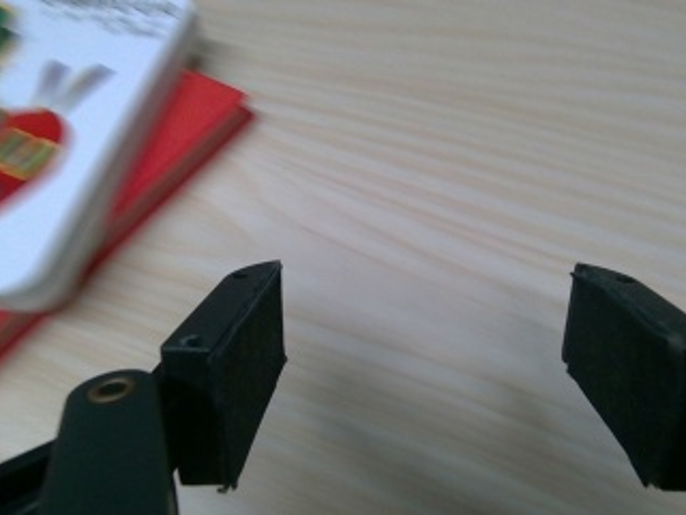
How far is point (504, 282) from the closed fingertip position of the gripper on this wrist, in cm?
3.4

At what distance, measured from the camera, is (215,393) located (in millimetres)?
67

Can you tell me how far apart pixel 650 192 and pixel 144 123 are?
16.3cm

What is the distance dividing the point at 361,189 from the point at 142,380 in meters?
0.100

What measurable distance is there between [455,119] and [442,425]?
106 millimetres

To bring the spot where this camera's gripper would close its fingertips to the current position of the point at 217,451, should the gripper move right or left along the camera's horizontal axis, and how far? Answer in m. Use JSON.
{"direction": "left", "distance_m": 0.036}

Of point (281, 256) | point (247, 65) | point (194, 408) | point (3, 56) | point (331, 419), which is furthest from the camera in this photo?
point (247, 65)

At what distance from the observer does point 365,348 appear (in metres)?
0.124

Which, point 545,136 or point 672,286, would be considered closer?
point 672,286

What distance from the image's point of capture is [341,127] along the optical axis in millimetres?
167

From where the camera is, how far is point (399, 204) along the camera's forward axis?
0.147 meters

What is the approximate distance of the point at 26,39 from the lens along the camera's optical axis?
0.166 m

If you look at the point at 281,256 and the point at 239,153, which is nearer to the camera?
the point at 281,256

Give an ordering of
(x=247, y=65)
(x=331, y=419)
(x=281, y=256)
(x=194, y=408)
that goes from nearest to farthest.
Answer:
1. (x=194, y=408)
2. (x=331, y=419)
3. (x=281, y=256)
4. (x=247, y=65)

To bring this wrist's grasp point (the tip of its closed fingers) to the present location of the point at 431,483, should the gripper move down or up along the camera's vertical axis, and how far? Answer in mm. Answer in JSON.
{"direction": "down", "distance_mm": 46}

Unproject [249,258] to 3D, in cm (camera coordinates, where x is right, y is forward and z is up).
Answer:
(-2.8, 14.2, 0.0)

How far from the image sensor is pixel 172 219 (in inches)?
6.00

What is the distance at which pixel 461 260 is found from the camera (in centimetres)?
13.5

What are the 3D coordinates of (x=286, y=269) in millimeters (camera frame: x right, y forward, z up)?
(-16, 139, -3)

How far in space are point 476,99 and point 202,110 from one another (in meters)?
0.097

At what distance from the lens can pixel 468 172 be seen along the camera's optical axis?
0.151 m

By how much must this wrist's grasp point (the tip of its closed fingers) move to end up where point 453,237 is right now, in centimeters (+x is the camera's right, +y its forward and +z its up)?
(1.6, 2.8, 1.3)

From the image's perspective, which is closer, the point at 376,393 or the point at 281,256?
the point at 376,393

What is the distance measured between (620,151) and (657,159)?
1.2 centimetres

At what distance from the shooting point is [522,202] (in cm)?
14.3

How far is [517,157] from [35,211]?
0.469 ft

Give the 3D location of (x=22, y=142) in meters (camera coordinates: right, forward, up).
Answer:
(-0.092, 0.141, 0.033)
